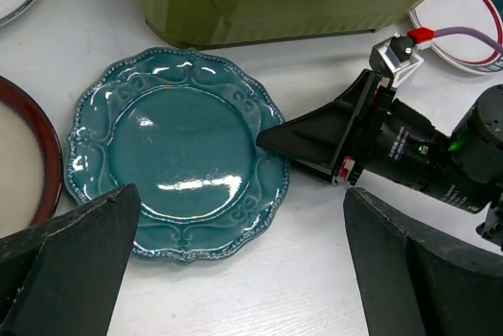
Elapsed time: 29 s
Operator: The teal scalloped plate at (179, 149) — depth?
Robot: The teal scalloped plate at (179, 149) sits about 35.5 cm away.
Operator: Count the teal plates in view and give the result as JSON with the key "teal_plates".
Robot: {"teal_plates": 1}
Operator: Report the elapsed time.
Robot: 29 seconds
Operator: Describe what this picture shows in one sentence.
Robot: A glossy teal plate with a scalloped, embossed rim lies on a white surface between black gripper fingers, with a black device touching its right edge, a green container above it and parts of other dishes around the edges.
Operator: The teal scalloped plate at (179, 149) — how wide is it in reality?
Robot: About 19.8 cm across.
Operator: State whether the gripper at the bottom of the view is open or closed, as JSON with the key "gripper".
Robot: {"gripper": "open"}
